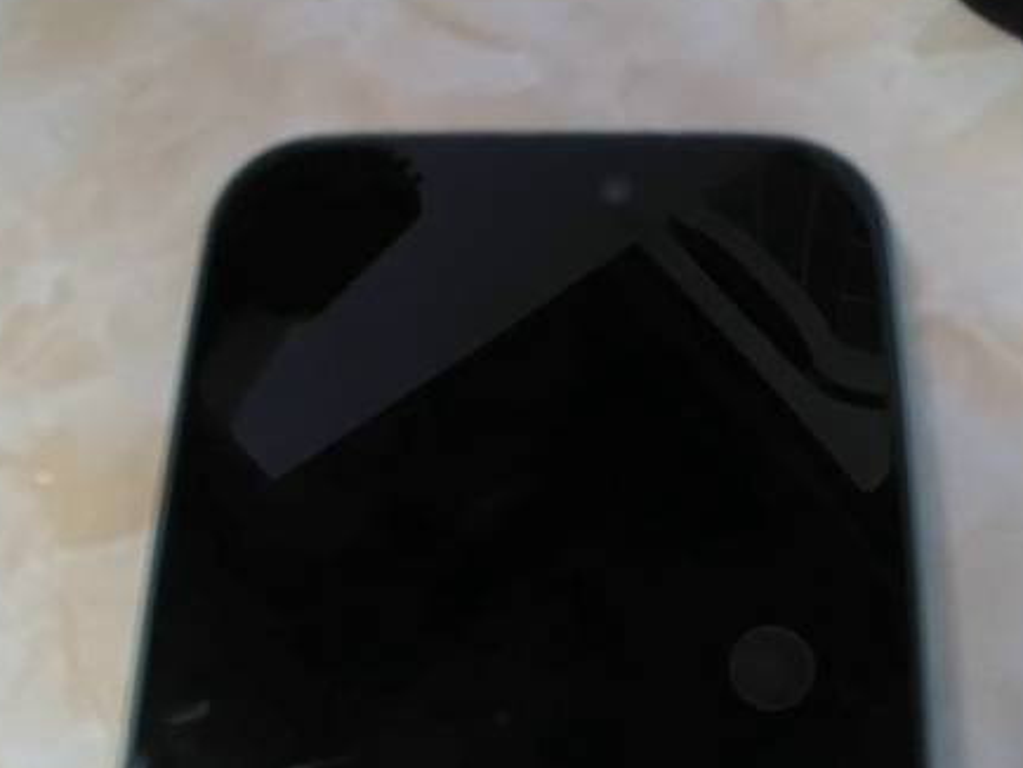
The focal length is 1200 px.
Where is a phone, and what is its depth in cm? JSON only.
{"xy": [529, 599], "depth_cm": 10.5}
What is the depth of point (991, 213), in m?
0.130
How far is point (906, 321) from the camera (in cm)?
12.5
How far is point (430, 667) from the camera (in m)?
0.103
